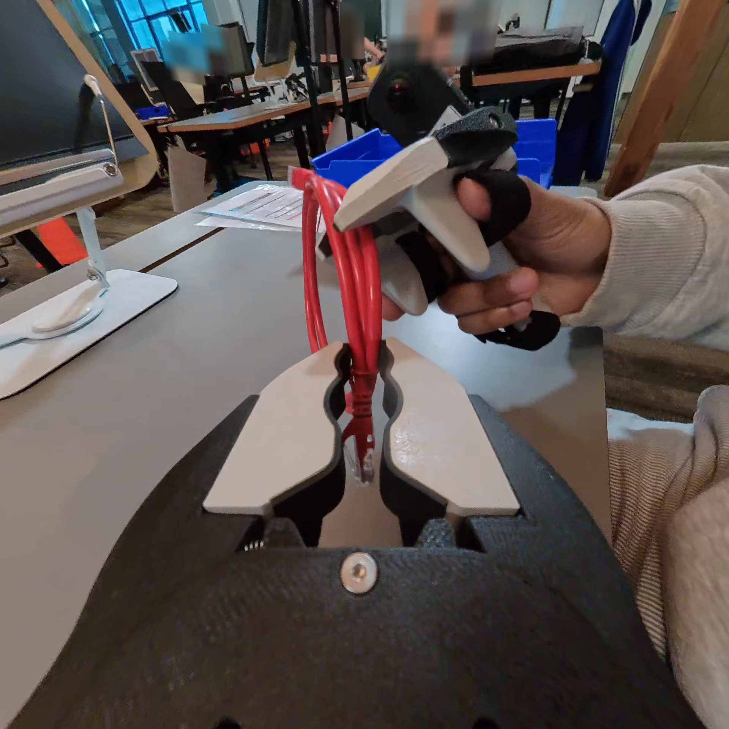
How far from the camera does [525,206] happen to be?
0.151 metres

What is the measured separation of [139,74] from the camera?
140.13 inches

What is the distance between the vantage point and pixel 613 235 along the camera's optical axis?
18.3 centimetres

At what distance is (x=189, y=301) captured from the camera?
15.20 inches

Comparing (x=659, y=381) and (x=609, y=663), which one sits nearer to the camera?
(x=609, y=663)

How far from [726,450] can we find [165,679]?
36.3 centimetres

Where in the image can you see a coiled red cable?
(355,276)

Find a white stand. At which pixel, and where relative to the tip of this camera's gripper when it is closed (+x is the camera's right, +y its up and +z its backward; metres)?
(79, 300), offset (-0.370, 0.074, -0.254)

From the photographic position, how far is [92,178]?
0.290 metres

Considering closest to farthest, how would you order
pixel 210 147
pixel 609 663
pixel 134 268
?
pixel 609 663, pixel 134 268, pixel 210 147

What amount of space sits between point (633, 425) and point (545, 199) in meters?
0.264

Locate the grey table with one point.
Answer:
(157, 414)

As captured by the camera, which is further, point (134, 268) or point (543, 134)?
point (134, 268)

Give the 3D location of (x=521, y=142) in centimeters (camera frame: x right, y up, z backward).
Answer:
(22.9, 32.4, -44.6)

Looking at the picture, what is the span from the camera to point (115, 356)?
32.0cm

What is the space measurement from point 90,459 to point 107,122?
0.326 meters

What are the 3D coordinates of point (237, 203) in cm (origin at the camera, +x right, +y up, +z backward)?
(-27.2, 34.5, -65.4)

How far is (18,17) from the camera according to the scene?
268mm

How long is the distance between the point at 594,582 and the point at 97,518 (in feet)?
0.874

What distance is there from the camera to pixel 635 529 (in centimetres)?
22.3
